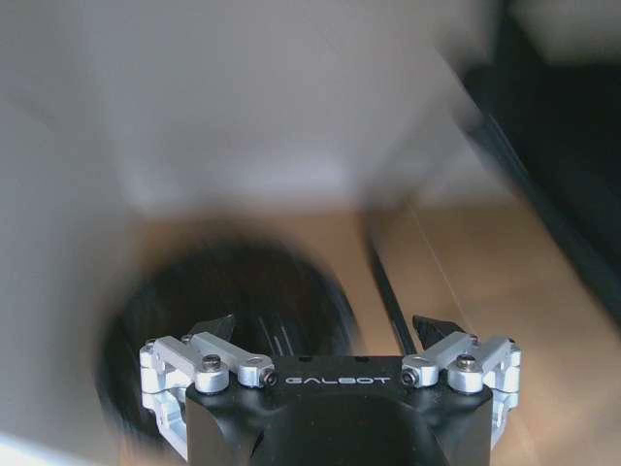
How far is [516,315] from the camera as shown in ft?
2.859

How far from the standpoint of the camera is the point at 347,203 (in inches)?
36.57

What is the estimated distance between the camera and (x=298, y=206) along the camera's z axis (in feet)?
2.963

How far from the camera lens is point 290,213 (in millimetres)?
899

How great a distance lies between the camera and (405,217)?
0.978 meters

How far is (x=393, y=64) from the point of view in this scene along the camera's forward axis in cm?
65.0
